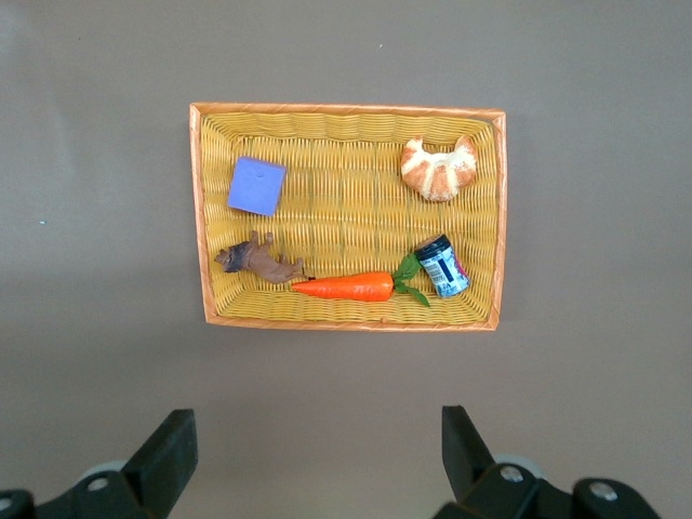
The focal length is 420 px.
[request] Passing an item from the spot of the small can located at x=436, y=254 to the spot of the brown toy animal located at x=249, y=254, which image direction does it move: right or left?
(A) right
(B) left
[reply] (B)
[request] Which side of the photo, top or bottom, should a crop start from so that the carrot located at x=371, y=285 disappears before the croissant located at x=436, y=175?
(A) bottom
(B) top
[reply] (A)
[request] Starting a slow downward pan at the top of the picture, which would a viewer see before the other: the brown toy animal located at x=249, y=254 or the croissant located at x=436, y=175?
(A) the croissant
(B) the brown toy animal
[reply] (A)
